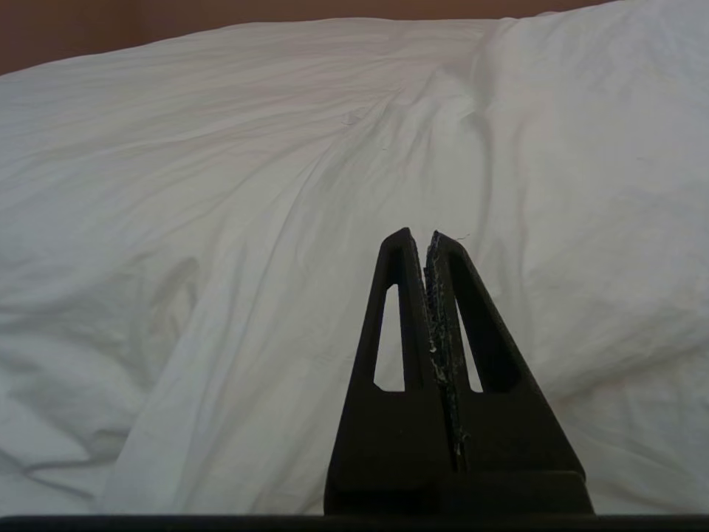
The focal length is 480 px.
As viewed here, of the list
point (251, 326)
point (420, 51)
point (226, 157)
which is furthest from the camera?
point (420, 51)

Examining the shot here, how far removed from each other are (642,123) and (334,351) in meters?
0.293

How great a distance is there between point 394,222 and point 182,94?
570 mm

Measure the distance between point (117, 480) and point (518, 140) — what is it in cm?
38.8

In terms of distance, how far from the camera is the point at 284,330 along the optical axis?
1.101 feet

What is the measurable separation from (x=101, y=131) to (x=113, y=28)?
2.194m

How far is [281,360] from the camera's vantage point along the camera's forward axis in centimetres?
33.0

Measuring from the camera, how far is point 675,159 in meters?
0.326

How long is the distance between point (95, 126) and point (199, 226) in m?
0.336

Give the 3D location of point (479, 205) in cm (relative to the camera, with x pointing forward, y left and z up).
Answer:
(32.4, -8.7, 4.3)

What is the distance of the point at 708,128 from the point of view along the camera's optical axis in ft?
1.102

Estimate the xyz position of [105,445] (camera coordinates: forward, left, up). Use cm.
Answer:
(37.4, 19.1, -13.8)

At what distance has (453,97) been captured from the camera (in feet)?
1.357

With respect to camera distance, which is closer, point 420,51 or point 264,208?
point 264,208

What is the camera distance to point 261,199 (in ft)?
1.371

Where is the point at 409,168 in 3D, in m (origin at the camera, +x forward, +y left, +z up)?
(0.360, -0.042, 0.074)

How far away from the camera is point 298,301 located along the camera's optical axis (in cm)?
34.0

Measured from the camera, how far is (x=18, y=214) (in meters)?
0.446

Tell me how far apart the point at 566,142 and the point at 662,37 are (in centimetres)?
18.0

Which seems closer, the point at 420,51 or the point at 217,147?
the point at 217,147

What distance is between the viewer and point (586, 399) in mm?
349

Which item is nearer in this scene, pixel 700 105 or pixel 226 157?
pixel 700 105

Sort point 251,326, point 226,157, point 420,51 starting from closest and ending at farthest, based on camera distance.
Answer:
point 251,326
point 226,157
point 420,51
